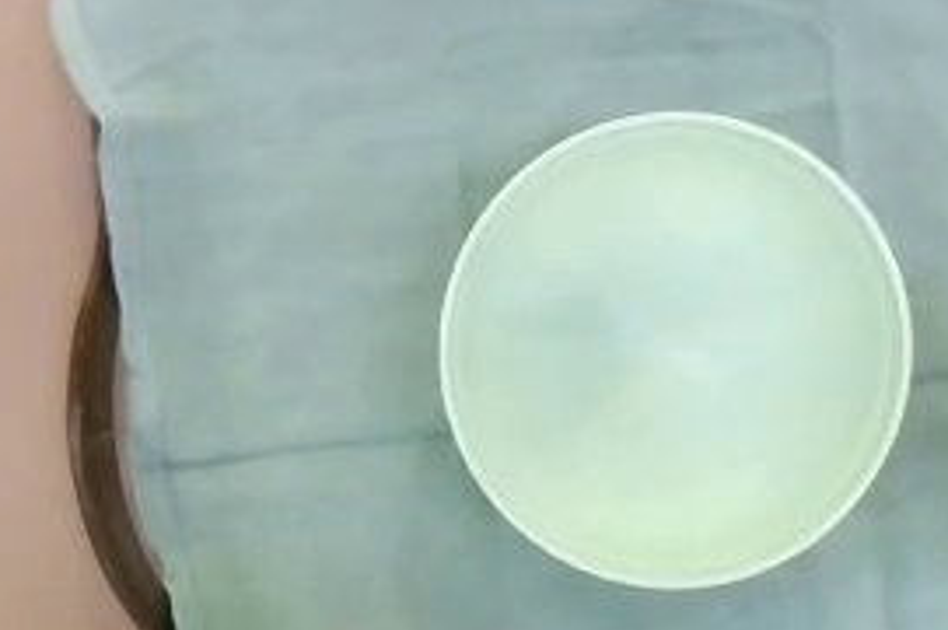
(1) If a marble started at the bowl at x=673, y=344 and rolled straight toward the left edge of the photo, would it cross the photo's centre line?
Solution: Yes.
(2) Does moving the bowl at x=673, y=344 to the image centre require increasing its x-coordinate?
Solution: No.
